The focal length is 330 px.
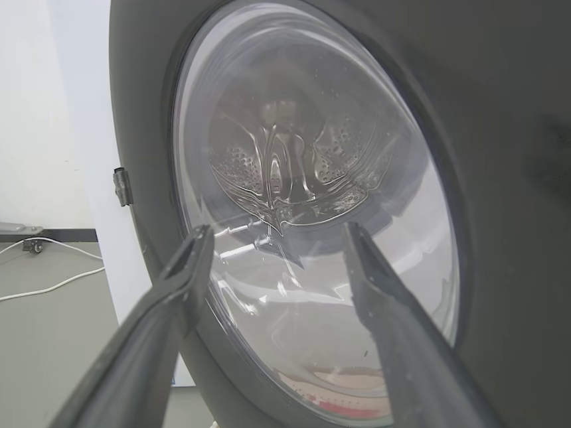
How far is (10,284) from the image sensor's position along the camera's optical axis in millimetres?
915

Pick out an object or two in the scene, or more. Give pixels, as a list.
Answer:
- door (526, 249)

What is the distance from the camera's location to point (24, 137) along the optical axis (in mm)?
943

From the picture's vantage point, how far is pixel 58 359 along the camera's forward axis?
2.286 ft

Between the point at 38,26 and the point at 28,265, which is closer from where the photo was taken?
the point at 38,26

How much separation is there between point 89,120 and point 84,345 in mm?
587

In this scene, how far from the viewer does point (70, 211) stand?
1.06m

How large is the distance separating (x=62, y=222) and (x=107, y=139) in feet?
2.85

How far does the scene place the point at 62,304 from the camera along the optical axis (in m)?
0.85

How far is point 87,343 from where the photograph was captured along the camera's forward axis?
2.428ft

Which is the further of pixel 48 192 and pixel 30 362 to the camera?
pixel 48 192

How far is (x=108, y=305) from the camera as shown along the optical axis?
0.85m

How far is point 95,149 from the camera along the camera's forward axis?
1.330 ft

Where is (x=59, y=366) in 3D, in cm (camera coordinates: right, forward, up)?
(-48.7, 68.2, -32.9)

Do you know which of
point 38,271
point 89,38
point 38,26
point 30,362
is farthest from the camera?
point 38,271

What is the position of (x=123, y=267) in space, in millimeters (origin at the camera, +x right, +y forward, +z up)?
(-245, 486, -80)

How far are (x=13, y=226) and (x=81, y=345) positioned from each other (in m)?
0.59

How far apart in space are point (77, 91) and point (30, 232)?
91.8cm
